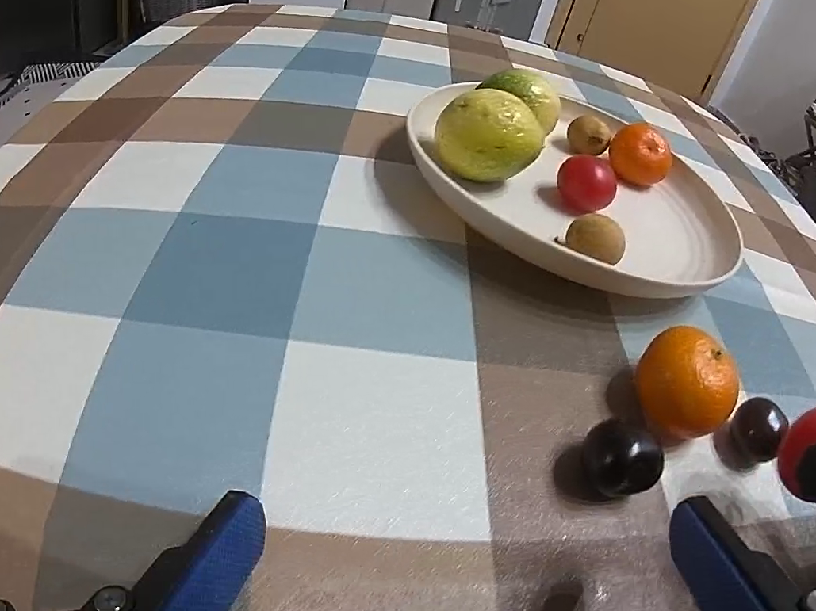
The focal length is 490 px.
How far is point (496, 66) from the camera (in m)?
0.404
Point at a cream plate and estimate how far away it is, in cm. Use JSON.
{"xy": [685, 246], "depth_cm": 26.0}
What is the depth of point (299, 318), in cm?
16.4
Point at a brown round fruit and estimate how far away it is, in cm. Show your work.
Location: (592, 235)
Opposite edges: (570, 226), (625, 247)
Span in the image = sqrt((625 - 570)**2 + (247 - 226)**2) = 59 px
True span ~ 2.6 cm
Distance = focal length * true span / span in the image = 490 * 2.6 / 59 = 21.6 cm
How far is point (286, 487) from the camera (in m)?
0.127
